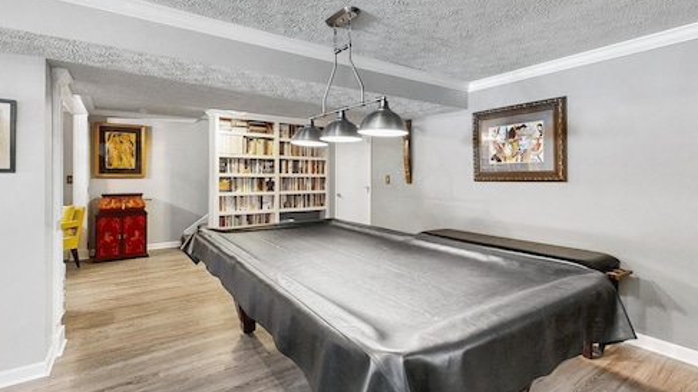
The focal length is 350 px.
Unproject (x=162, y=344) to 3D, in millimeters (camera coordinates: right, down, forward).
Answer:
(-1368, 1082, 2683)

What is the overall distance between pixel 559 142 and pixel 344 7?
2.18 m

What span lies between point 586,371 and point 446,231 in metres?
1.66

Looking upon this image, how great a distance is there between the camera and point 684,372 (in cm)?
231

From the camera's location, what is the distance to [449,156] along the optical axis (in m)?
4.02

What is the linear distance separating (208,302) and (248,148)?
8.95 feet

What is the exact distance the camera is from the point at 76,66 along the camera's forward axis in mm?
2353

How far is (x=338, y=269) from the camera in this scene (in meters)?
1.90

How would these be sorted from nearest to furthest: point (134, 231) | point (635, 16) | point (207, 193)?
point (635, 16), point (134, 231), point (207, 193)

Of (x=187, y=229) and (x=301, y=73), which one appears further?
(x=187, y=229)

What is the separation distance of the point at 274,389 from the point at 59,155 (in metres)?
2.37

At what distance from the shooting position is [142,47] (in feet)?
6.78

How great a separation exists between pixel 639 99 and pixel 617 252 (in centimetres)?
117

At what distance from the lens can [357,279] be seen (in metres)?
1.72

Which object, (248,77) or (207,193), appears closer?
(248,77)

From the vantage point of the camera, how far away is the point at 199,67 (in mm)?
2337

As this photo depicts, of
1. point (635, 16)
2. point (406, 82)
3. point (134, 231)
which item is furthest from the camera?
point (134, 231)

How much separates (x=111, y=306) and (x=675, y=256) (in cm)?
461

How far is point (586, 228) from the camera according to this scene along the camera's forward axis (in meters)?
2.88

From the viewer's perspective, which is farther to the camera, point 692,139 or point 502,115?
point 502,115

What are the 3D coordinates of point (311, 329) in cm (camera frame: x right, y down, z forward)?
(-12, 44, 121)

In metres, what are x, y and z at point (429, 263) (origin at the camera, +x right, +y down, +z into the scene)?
(0.46, 0.38, 2.01)

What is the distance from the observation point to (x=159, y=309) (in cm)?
332
